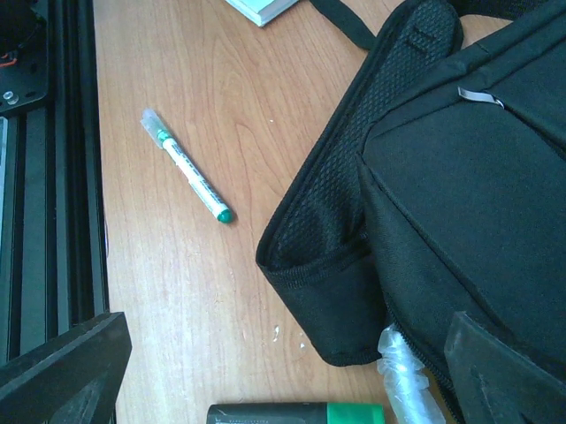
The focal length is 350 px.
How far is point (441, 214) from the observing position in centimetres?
18.6

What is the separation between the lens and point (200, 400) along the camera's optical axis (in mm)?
223

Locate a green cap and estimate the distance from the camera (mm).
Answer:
[225, 215], 262 mm

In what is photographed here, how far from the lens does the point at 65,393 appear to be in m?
0.069

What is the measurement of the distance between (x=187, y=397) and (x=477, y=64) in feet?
0.981

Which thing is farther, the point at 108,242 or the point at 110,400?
the point at 108,242

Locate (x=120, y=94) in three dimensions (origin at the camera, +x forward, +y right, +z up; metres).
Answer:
(0.330, -0.156, 0.113)

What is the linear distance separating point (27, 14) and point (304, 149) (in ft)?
1.059

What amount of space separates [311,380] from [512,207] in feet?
0.515

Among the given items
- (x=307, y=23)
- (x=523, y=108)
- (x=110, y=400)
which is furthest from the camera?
(x=307, y=23)

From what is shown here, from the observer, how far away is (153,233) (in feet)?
0.891

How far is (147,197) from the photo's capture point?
0.284 metres

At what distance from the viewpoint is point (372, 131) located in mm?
217

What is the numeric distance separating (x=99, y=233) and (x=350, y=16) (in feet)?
0.984

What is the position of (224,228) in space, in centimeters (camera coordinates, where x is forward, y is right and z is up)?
(26.6, -4.5, -1.3)

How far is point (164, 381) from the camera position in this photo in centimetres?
23.0

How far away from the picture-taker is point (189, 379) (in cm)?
22.9

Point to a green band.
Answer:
[355, 414]

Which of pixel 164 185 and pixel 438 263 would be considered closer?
pixel 438 263
